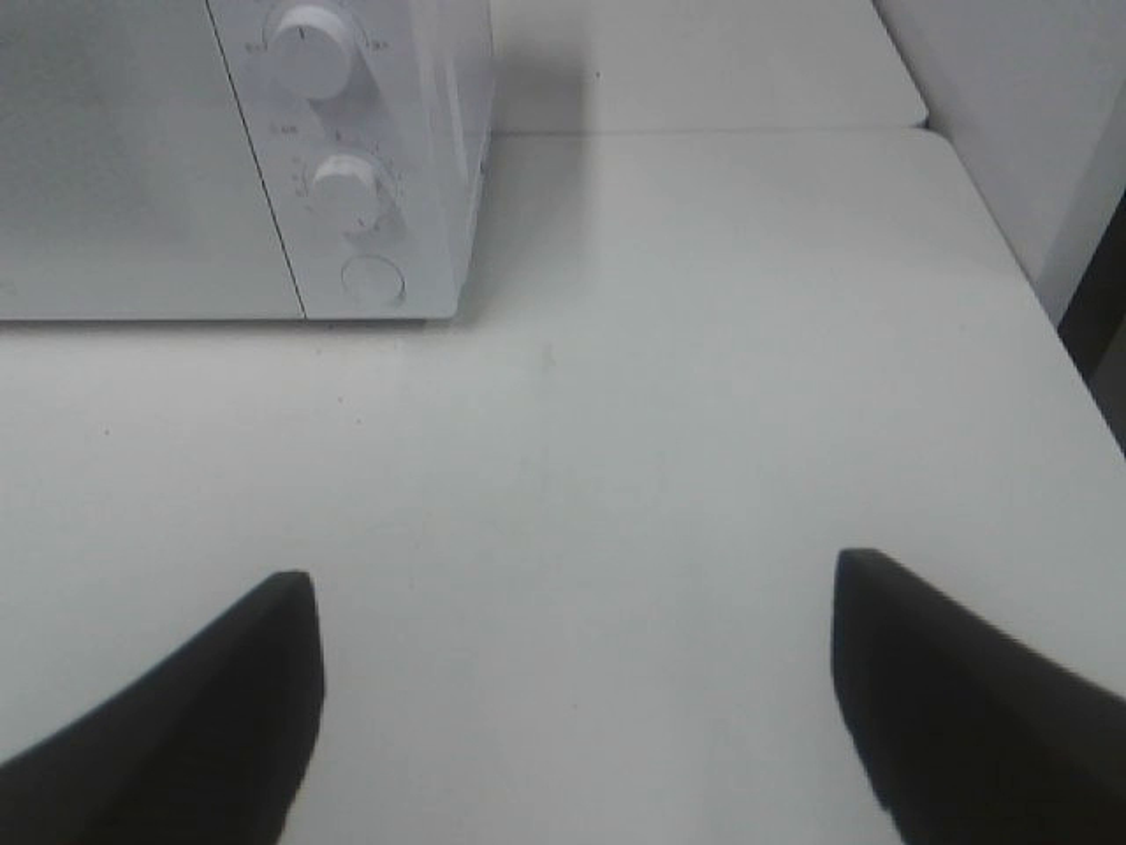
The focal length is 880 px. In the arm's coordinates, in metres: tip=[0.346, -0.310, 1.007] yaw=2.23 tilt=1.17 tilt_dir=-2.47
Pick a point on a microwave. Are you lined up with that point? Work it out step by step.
Microwave: pixel (229, 157)
Spot straight below the gripper: below the image
Offset right in the image ~ -0.168 m
Offset up in the image ~ 0.344 m
Image right, in the arm's axes = (cos(yaw), sin(yaw)) = (cos(2.23), sin(2.23)) = (-0.612, 0.790)
Image up, in the arm's axes = (-sin(yaw), cos(yaw)) = (-0.790, -0.612)
Move = offset right * image right + offset up * image up = -0.168 * (-0.612, 0.790) + 0.344 * (-0.790, -0.612) = (-0.169, -0.343) m
Target = tip + move = (0.346, -0.310) + (-0.169, -0.343) = (0.177, -0.653) m
Length of the move = sqrt((-0.169)**2 + (-0.343)**2) = 0.382 m
Lined up (within 0.02 m)? 0.382 >= 0.02, so no
